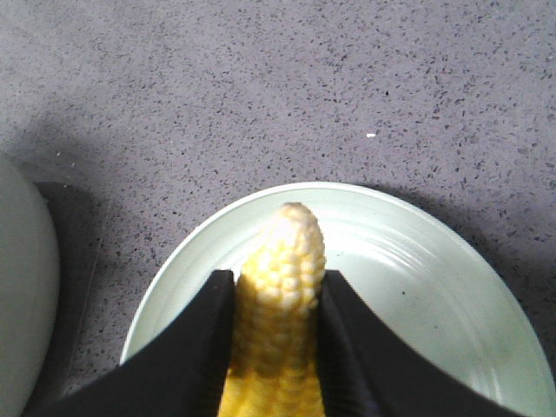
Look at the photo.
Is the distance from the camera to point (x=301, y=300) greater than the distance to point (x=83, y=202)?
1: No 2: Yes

1: No

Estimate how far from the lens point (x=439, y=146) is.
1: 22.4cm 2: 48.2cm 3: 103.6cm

1: 22.4cm

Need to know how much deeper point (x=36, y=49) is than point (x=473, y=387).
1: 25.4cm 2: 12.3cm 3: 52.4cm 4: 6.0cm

1: 25.4cm

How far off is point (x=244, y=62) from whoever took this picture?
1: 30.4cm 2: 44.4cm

1: 30.4cm

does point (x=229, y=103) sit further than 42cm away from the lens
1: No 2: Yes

1: No

